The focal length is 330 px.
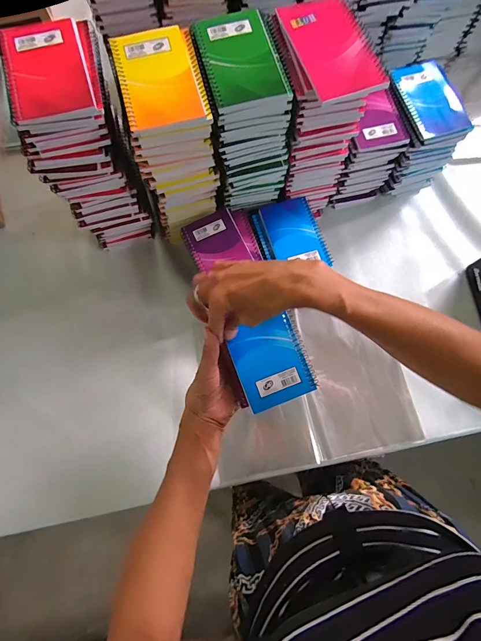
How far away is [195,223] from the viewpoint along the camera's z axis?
1.707ft

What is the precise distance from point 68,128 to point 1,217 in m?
0.35

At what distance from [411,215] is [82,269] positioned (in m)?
0.64

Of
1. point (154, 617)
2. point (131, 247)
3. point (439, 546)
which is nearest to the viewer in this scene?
point (154, 617)

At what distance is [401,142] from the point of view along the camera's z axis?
0.50m

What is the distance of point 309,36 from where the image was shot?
384mm

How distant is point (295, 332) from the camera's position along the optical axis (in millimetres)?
392

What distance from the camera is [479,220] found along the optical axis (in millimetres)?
631

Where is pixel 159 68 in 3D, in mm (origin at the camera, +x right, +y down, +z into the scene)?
(-91, -283, 366)

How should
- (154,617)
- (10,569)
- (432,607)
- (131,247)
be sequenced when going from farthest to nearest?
(10,569), (131,247), (154,617), (432,607)

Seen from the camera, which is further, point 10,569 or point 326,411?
point 10,569

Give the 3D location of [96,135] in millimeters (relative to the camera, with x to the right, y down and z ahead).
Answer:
(-170, -218, 383)

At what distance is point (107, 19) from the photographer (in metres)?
0.49

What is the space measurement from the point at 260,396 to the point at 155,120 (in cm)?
32.6

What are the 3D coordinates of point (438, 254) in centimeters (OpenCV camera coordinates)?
(37.5, -12.5, 61.6)

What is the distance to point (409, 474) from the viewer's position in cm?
132.0

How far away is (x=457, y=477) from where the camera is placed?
1.28 meters

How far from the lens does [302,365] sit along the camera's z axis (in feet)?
1.25

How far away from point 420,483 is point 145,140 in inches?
59.37

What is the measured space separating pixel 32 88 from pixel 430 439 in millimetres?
704

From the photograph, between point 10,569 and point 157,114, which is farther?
point 10,569

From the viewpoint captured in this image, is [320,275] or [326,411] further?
[326,411]

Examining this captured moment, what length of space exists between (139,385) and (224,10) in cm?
59.4
